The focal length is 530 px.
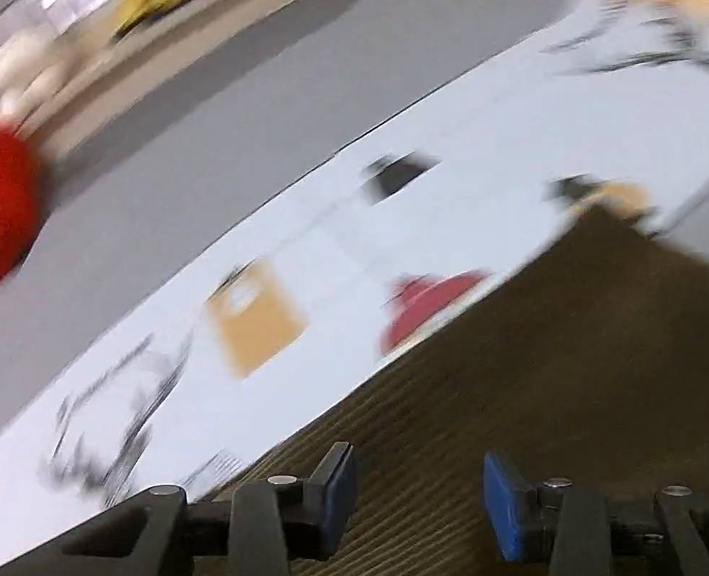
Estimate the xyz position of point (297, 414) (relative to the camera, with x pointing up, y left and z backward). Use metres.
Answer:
(-0.074, 0.035, -0.311)

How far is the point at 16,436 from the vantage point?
456 mm

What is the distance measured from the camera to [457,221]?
0.367m

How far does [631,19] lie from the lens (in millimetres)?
457

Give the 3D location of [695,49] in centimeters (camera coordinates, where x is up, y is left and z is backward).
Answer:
(22.8, -30.1, -38.5)

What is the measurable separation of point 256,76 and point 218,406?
0.662 meters

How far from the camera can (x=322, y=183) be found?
489 mm

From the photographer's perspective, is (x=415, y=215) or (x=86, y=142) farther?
(x=86, y=142)

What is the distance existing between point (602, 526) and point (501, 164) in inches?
13.90

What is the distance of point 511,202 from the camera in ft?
1.175

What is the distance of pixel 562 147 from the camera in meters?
0.374

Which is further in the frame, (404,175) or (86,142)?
(86,142)

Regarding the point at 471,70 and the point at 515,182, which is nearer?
the point at 515,182

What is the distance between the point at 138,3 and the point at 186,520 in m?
1.591

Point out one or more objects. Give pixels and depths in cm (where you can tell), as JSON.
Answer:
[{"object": "white printed cloth", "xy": [355, 224], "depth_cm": 41.8}, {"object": "pants", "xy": [628, 368]}, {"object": "ribbed band", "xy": [413, 425]}]

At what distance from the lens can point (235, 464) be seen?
306mm

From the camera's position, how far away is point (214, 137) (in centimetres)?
72.0

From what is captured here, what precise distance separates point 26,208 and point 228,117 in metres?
0.425
